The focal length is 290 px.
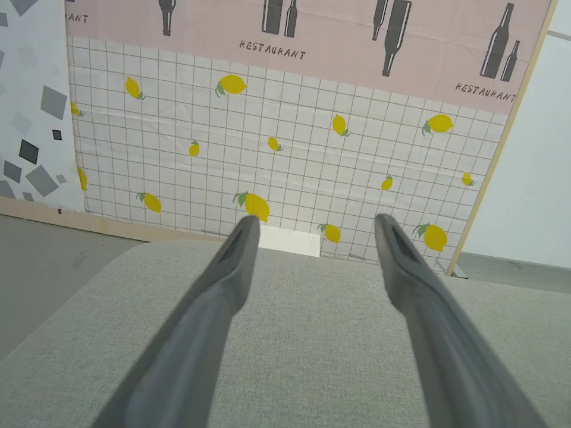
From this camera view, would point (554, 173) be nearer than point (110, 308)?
No

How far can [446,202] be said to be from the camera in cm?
88.5

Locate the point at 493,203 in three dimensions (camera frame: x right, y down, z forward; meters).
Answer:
(0.792, -0.040, 1.059)

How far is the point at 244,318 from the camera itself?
314 mm

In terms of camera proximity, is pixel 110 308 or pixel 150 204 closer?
pixel 110 308

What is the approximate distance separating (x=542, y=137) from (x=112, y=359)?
1316mm

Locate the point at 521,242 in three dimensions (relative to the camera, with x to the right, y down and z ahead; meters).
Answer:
(0.952, 0.118, 1.113)

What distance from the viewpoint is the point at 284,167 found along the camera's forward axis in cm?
89.7

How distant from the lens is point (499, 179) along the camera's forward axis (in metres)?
1.02

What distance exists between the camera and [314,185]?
91.0cm

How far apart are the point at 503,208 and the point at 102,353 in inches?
50.59

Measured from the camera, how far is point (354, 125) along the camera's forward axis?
82.5 centimetres

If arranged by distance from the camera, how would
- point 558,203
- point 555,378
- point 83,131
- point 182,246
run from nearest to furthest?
point 555,378 → point 182,246 → point 83,131 → point 558,203

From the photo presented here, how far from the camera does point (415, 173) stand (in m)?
0.86

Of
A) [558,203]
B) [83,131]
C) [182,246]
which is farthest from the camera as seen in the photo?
[558,203]

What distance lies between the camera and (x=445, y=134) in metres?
0.81

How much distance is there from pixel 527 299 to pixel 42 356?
0.59 meters

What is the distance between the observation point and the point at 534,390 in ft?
0.85

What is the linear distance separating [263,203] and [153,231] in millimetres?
404

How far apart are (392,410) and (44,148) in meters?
1.17

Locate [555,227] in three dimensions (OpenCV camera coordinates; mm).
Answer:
(1073, 56, 1073)

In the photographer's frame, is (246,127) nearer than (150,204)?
Yes

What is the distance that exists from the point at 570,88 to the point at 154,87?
4.359 feet
